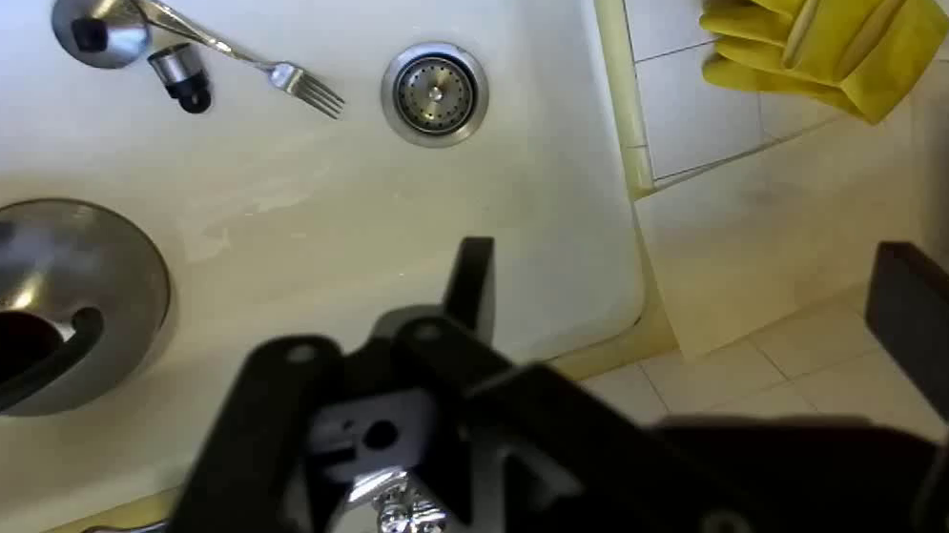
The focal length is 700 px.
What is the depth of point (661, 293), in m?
0.681
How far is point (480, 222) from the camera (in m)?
0.785
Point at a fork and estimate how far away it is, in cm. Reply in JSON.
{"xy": [290, 78], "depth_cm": 68.2}
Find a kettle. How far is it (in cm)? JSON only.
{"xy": [49, 276], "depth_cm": 60.6}
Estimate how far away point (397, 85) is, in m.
0.718
